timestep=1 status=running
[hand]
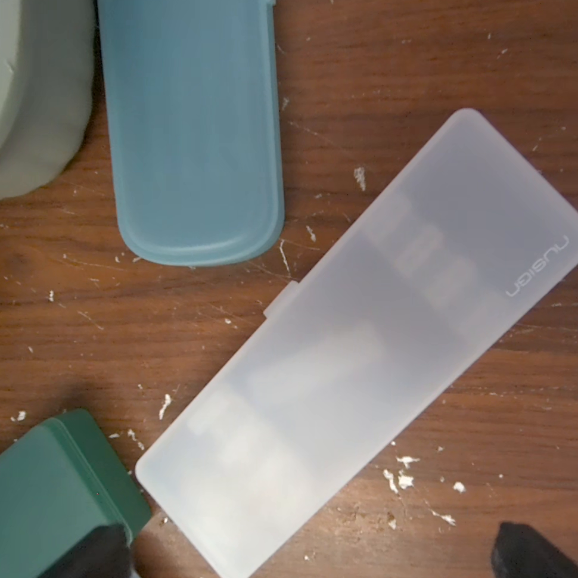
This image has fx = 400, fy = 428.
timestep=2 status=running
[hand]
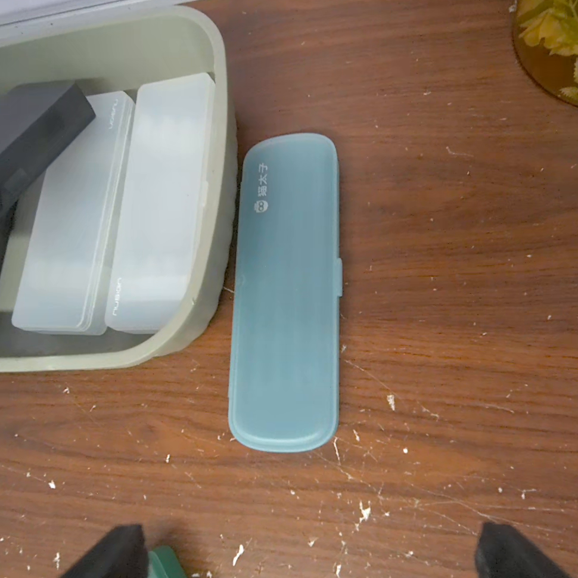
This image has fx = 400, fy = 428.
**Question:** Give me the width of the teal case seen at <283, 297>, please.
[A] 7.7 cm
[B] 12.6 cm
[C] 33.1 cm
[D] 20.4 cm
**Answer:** [A] 7.7 cm

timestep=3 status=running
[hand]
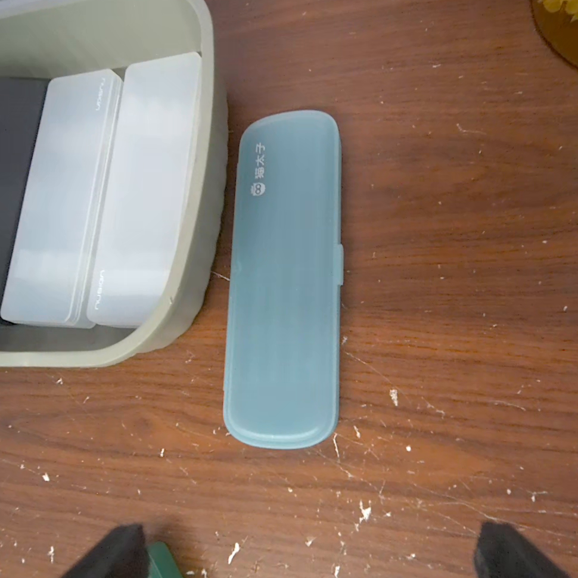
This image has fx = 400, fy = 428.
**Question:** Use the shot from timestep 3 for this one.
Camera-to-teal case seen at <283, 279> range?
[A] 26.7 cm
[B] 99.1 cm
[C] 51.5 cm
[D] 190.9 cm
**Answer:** [A] 26.7 cm

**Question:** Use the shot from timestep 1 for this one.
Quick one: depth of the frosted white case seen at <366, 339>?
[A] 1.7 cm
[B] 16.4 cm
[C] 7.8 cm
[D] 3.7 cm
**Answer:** [B] 16.4 cm

